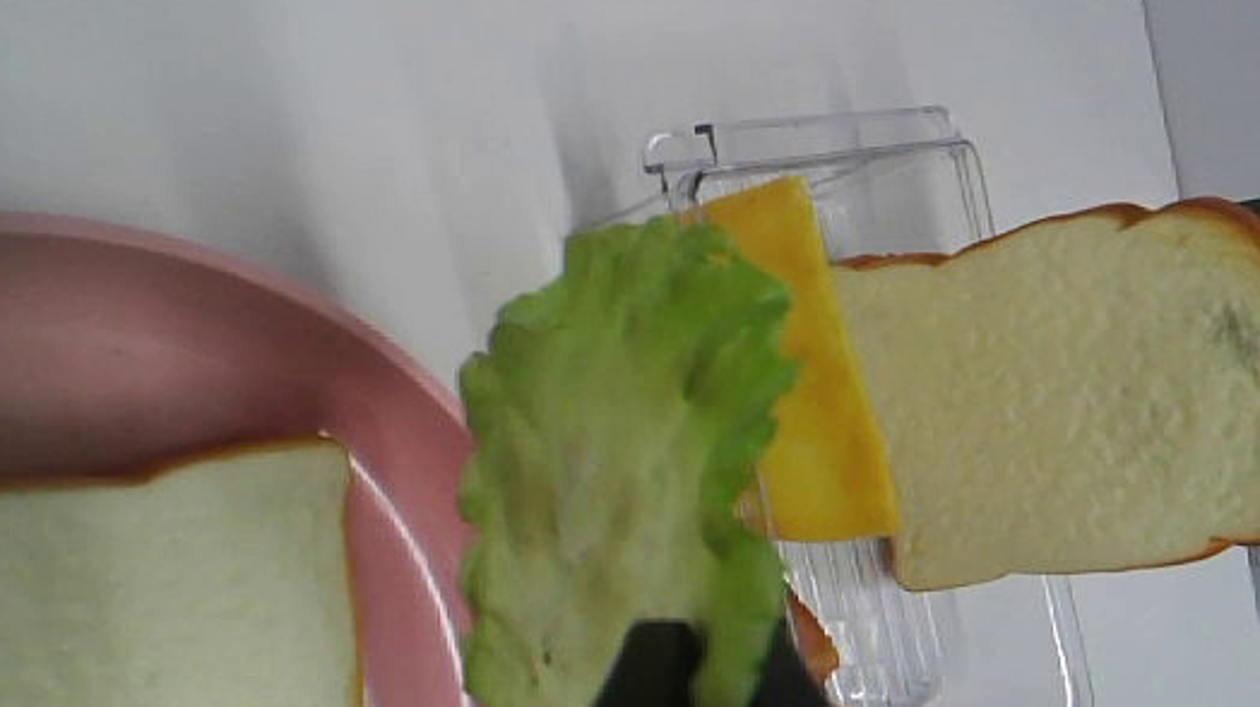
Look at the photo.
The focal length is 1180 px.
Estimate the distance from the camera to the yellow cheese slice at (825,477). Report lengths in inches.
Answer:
10.2 in
